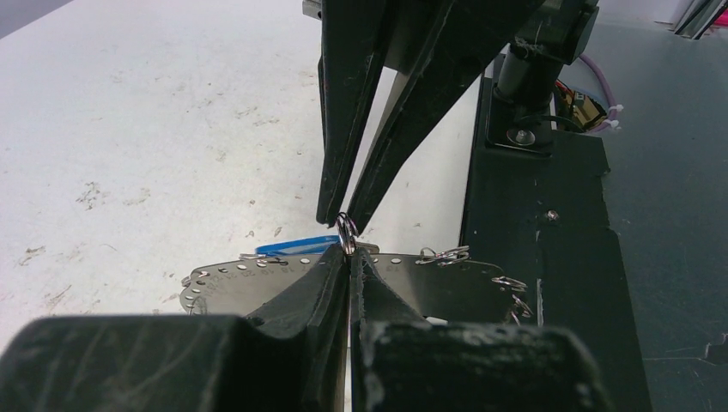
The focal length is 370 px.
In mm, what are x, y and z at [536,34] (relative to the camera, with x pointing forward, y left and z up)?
(354, -168, 169)

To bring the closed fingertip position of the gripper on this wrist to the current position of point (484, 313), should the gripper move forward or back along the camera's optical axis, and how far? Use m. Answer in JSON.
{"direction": "forward", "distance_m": 0.031}

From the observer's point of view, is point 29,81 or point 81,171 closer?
point 81,171

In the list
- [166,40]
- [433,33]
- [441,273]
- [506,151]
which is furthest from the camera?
[166,40]

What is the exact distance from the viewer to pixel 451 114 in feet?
1.45

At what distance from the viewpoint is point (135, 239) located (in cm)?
32.4

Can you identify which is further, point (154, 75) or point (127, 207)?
point (154, 75)

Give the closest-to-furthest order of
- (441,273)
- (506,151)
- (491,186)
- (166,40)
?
(441,273) → (491,186) → (506,151) → (166,40)

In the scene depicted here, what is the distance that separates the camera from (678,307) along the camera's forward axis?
0.29 m

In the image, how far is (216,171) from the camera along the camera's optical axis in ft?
1.24

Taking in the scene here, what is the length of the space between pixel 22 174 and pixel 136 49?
10.01 inches

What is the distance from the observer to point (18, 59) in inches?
20.08

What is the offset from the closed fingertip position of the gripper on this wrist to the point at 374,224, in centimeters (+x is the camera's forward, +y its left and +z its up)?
(18.8, -1.7, 0.4)

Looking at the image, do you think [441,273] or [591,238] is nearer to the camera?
[441,273]

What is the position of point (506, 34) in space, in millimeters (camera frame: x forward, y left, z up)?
(102, -40, 49)

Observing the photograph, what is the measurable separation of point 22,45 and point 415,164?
1.971 ft

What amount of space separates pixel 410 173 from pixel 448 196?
46 millimetres

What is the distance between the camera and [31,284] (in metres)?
0.30

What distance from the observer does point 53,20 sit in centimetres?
58.6

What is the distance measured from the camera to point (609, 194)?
1.190 ft

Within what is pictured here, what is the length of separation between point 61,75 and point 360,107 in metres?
0.56

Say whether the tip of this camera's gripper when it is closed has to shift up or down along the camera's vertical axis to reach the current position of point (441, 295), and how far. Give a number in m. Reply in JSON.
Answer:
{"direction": "down", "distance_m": 0.022}

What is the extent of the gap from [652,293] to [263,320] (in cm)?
34.0

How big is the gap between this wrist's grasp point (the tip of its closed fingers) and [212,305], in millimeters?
79

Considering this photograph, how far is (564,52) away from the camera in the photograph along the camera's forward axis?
1.177 feet

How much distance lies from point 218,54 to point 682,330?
598 mm

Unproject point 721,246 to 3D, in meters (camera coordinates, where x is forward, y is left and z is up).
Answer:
(0.325, -0.318, -0.032)
